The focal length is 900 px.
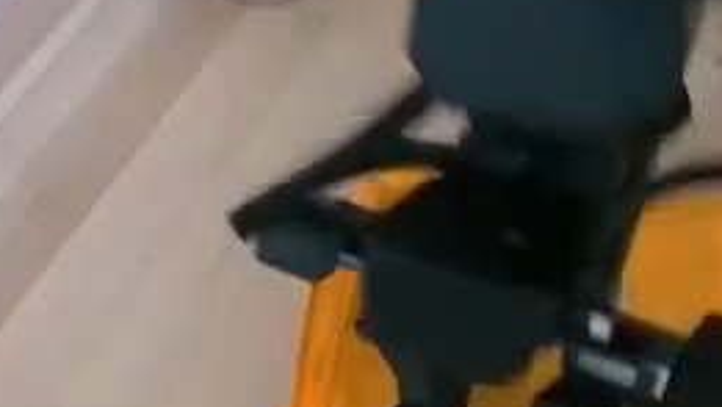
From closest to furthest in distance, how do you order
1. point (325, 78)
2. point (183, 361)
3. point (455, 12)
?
point (455, 12) → point (183, 361) → point (325, 78)

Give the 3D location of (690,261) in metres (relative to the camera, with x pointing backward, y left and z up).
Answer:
(-0.353, -0.134, -0.024)

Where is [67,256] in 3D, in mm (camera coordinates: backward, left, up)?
(-436, 138, -26)

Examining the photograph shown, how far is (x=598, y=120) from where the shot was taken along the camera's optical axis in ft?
0.678

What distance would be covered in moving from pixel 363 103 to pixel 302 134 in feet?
0.108

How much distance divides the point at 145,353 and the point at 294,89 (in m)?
0.148

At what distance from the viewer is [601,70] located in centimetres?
20.1

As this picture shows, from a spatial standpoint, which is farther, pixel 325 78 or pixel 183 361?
pixel 325 78

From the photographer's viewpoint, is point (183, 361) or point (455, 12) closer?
point (455, 12)

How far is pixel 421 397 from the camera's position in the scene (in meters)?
0.298

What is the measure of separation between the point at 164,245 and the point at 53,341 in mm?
66

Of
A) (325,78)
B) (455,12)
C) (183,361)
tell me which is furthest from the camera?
(325,78)

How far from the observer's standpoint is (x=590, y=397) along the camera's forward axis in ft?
0.876

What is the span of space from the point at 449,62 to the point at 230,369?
219 millimetres

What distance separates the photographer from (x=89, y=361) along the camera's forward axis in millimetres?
405

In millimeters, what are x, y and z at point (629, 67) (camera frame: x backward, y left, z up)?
(-200, -60, 30)

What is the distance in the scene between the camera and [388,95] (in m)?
0.444

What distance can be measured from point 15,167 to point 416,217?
0.300m

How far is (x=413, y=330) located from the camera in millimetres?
244

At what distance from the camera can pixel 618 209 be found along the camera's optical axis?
0.778 ft

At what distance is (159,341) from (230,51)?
160mm

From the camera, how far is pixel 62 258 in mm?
435
